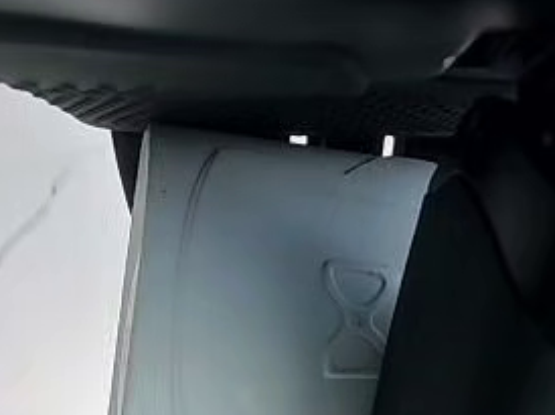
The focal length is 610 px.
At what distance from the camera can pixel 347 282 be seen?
97mm

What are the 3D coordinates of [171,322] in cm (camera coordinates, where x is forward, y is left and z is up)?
(9.5, 1.6, -1.8)

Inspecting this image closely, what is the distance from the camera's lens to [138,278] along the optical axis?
0.095 meters

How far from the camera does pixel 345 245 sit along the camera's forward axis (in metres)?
0.097

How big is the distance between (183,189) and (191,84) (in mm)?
32

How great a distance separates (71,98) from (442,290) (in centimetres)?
5.3

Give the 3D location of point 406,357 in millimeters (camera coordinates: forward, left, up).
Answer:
(80, -17, -20)

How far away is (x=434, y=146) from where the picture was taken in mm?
90

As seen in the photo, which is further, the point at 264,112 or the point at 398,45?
the point at 264,112

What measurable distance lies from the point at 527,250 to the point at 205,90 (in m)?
0.038

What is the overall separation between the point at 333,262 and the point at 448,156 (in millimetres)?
31

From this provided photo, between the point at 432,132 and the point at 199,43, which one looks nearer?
the point at 199,43

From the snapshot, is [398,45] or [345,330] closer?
[398,45]

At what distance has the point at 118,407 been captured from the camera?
9.4 cm

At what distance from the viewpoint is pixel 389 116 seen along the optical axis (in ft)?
0.265

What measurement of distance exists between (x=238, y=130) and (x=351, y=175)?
0.063 feet

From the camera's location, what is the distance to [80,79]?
0.068m

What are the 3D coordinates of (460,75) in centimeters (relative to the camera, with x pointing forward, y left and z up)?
(6.6, -2.0, 1.4)

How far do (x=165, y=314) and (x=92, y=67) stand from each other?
4.4 cm

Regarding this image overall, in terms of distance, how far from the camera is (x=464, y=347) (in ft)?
0.217

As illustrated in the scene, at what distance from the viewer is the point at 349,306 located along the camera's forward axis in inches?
3.82
